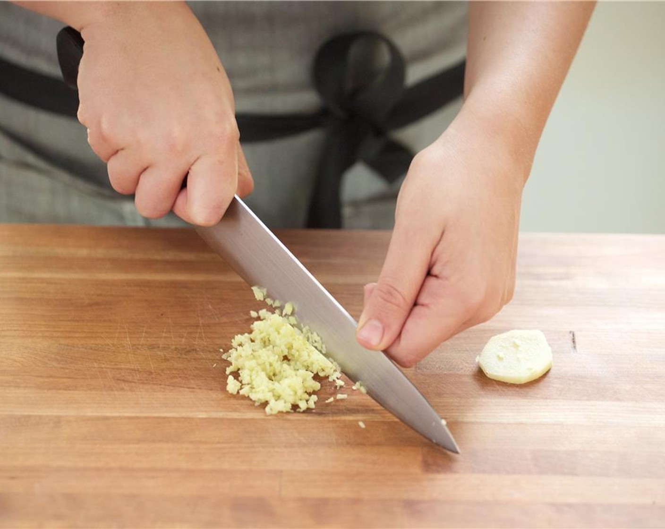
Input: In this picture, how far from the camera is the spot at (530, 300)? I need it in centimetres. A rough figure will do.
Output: 70 cm
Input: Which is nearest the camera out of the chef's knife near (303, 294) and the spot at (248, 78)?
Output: The chef's knife near (303, 294)
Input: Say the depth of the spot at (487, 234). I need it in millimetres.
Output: 586 mm
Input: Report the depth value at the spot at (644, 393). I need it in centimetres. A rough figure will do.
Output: 61 cm
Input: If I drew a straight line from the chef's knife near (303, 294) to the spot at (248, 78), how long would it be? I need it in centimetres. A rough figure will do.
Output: 21 cm
